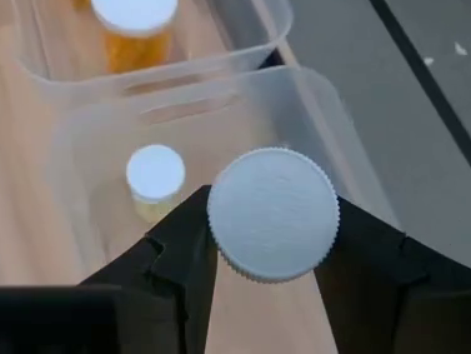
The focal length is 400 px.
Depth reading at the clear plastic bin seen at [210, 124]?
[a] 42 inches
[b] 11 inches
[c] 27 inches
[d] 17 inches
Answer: [b] 11 inches
